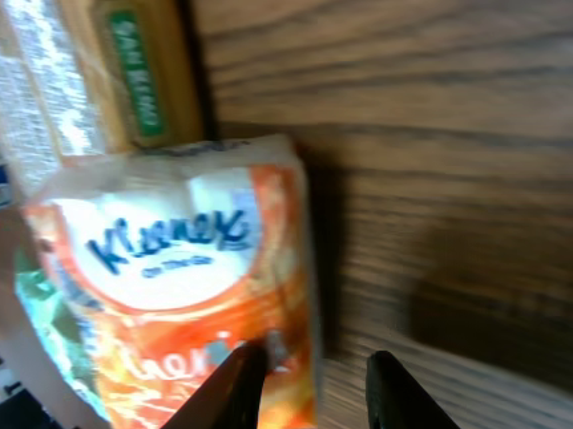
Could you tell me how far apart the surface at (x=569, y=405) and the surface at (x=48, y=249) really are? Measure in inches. 4.2 in
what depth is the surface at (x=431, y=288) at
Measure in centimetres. 9.0 cm
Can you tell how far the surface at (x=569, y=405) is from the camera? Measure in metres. 0.079 m
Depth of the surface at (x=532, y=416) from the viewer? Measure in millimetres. 85 mm
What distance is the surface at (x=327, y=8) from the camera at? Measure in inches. 3.2 in
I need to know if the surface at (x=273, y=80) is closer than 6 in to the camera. yes
